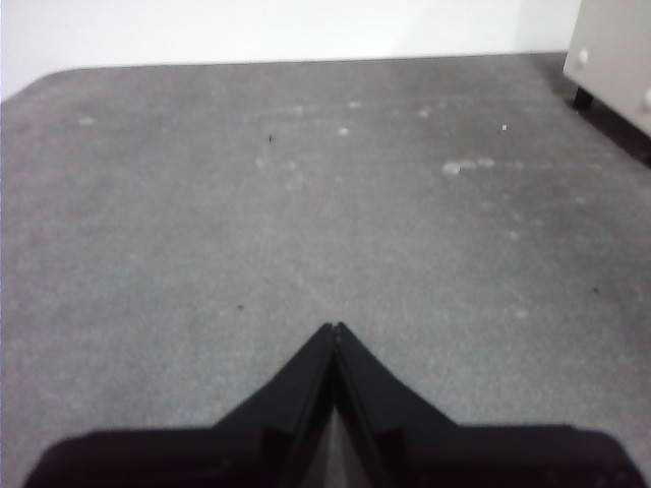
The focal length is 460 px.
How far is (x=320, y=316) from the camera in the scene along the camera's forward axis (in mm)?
275

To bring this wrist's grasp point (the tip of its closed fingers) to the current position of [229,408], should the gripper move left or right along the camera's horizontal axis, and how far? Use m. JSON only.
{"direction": "left", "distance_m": 0.052}

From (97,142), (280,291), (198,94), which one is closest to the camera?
(280,291)

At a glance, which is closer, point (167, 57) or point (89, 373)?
point (89, 373)

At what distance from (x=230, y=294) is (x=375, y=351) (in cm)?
10.0

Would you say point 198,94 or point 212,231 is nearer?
point 212,231

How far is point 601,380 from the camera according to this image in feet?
0.774

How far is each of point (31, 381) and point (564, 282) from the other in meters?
0.312

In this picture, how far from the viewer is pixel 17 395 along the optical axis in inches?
9.26

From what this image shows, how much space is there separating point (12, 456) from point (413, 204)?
11.58 inches

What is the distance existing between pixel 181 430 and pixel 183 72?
0.680 metres

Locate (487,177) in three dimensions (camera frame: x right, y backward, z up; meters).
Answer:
(0.135, -0.403, 0.059)

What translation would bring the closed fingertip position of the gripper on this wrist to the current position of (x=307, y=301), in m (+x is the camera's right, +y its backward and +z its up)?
(-0.017, -0.163, -0.005)

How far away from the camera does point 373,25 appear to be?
667mm

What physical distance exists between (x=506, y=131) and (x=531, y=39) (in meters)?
0.310

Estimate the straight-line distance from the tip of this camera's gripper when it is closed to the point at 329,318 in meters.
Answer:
0.151

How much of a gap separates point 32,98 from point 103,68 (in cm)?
12.6

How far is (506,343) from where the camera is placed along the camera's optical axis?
0.843 feet

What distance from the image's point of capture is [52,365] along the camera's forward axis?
0.821 feet

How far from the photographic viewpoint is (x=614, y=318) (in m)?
0.269

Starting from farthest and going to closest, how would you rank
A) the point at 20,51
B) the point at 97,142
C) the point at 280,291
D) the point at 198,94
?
1. the point at 20,51
2. the point at 198,94
3. the point at 97,142
4. the point at 280,291

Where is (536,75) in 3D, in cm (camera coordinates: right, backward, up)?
(26.8, -61.1, 22.3)

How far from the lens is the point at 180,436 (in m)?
0.057

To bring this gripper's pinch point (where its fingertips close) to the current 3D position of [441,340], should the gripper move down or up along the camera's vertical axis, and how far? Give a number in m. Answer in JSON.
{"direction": "down", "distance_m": 0.024}

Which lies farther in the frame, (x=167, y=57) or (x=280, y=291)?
(x=167, y=57)

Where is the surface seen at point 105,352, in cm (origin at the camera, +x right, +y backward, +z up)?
(-12.6, -25.7, -5.9)

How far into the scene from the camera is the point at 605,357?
9.75 inches
